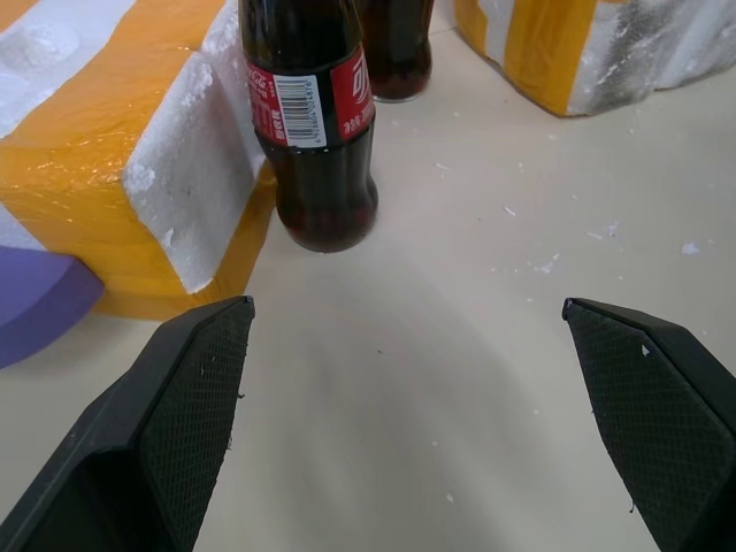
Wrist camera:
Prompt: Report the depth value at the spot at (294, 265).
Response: 262 mm

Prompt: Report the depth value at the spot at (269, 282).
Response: 257 mm

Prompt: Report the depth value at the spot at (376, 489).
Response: 192 mm

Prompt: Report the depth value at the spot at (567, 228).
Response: 262 mm

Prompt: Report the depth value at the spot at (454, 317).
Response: 234 mm

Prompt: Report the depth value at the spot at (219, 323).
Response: 85 mm

